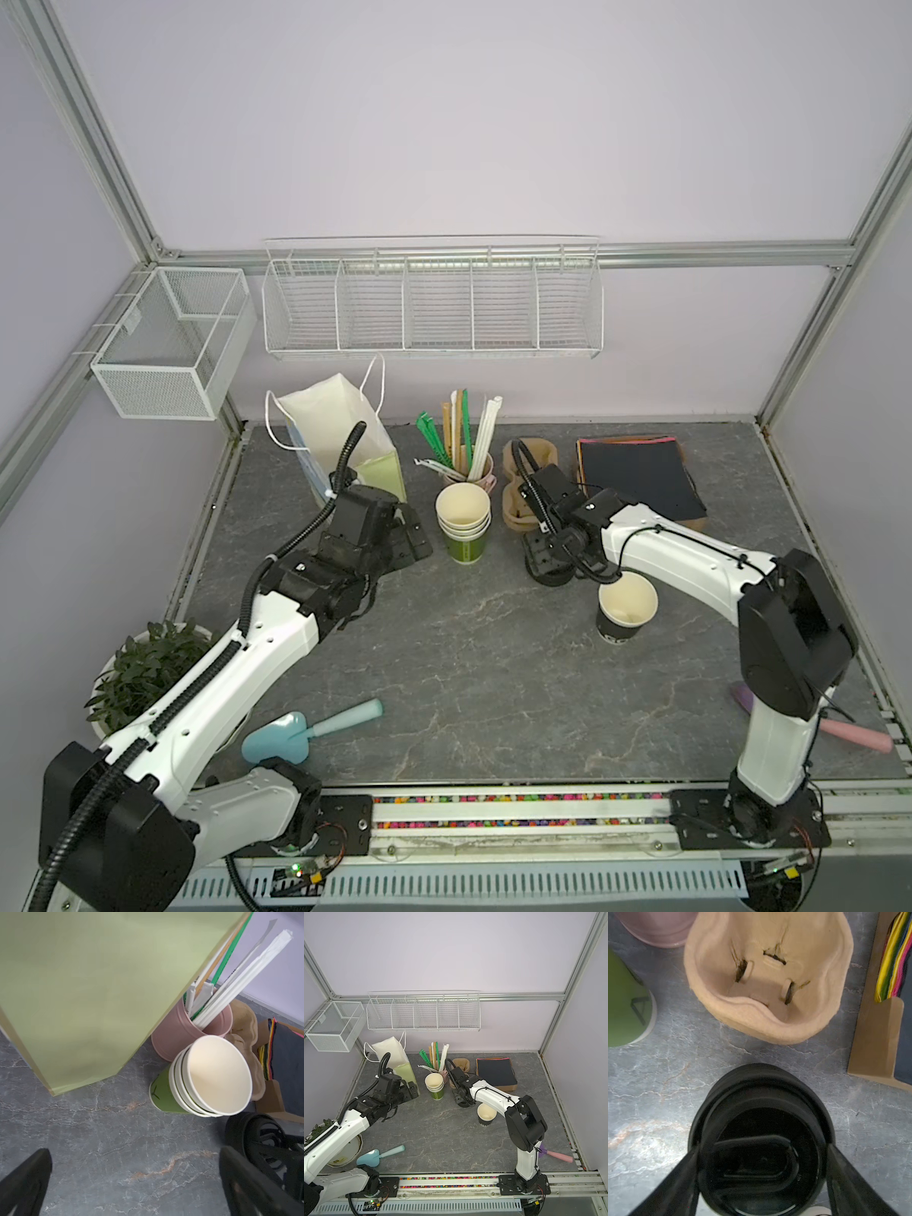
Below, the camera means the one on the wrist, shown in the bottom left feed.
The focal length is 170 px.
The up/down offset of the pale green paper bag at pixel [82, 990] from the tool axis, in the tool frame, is 79mm up.
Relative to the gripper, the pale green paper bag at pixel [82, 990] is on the left.
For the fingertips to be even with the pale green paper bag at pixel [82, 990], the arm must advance 25mm.
